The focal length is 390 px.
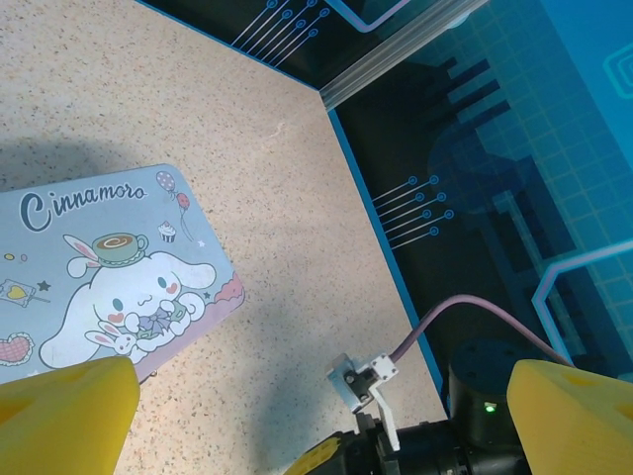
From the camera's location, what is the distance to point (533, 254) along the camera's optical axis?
0.660 m

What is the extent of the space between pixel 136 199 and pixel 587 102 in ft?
2.236

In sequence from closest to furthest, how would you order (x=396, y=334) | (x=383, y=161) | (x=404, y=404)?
(x=404, y=404)
(x=396, y=334)
(x=383, y=161)

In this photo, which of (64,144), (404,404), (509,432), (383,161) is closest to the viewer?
(509,432)

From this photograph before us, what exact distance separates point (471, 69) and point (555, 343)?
1.663ft

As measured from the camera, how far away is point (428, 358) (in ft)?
2.414

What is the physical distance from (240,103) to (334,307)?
325mm

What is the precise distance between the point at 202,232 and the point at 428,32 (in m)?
0.644

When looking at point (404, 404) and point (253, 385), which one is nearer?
point (253, 385)

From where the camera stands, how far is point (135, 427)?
0.282m

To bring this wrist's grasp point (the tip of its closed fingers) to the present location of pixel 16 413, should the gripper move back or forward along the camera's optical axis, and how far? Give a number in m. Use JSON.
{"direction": "back", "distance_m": 0.025}

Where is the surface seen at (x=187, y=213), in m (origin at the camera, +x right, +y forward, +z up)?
(-0.101, 0.301, 0.019)

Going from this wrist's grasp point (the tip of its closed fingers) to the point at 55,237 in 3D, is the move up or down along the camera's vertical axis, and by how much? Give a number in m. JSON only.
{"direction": "up", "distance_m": 0.034}

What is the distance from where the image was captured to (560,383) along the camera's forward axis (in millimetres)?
77

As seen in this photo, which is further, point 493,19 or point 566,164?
point 493,19

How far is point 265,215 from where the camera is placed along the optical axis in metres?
0.503

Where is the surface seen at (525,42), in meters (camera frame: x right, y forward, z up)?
(0.359, 0.654, 0.334)

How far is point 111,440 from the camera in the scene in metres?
0.083

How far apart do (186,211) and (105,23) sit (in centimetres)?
27.3

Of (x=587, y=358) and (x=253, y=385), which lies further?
(x=587, y=358)

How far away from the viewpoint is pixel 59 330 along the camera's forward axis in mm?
202

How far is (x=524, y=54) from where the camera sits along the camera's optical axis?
65.5 cm

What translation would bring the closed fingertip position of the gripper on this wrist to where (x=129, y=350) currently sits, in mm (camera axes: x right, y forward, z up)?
(-112, 133, -33)

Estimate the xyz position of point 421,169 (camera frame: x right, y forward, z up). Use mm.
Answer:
(209, 764, 133)

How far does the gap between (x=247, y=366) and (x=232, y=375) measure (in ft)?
0.070

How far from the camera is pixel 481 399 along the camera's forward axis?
261mm

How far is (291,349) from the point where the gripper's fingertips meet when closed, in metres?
0.363
